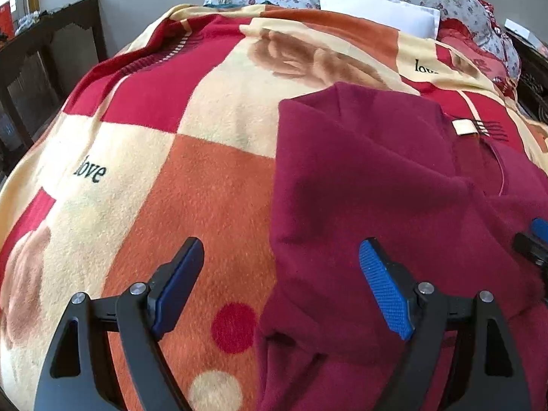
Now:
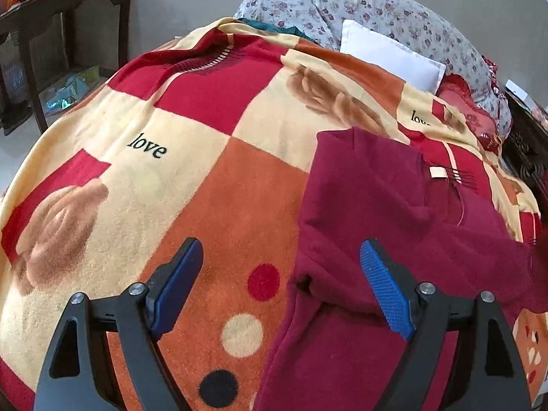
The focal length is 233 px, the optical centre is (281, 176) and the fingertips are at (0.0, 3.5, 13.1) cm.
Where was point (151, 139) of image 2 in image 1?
[94, 161]
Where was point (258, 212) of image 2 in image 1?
[216, 231]
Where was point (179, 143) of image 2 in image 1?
[119, 159]
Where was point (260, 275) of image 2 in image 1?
[228, 319]
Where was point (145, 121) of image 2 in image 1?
[92, 140]
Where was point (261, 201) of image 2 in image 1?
[219, 215]
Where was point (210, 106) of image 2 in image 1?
[156, 105]
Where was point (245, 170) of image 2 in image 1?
[195, 175]
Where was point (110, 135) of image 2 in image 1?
[62, 165]
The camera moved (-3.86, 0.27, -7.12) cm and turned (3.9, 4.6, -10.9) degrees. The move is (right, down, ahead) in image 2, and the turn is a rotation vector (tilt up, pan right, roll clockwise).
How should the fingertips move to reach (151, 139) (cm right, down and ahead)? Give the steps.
In image 1: (94, 161)
Lens distortion: too large to triangulate
Depth by eye ~ 21.8 cm
Right of the camera ~ -13.9 cm
Down from the camera ~ -3.9 cm
From the fingertips = (right, down, depth) - fingertips = (-13.9, -3.9, 21.8) - (0.0, 3.5, 13.1) = (-13.9, -7.4, 8.7) cm
Between the fingers? no
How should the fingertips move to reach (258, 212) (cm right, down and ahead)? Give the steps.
In image 1: (216, 231)
Lens distortion: small
With the camera's turn undone = (216, 231) rotated by (-3.9, -4.6, 10.9) degrees = (183, 234)
Shift in x = 183 - 258 = -75 px
Pixels from centre = 183 - 281 = -98 px
Depth = (focal length * move right - pixels from centre * move ahead) / shift = (233 * (-3.86) - (-98) * (-7.12)) / (-75) = (-899.38 - 697.76) / (-75) = -1597.14 / (-75) = 21.3 cm
Right of the camera = (x - centre x) * depth / focal length = (258 - 281) * 21.3 / 233 = -2.1 cm
Down from the camera = (y - centre y) * depth / focal length = (212 - 176) * 21.3 / 233 = 3.3 cm
From the fingertips = (right, down, depth) - fingertips = (-2.1, 3.3, 21.3) - (0.0, 3.5, 13.1) = (-2.1, -0.2, 8.2) cm
Between the fingers? no
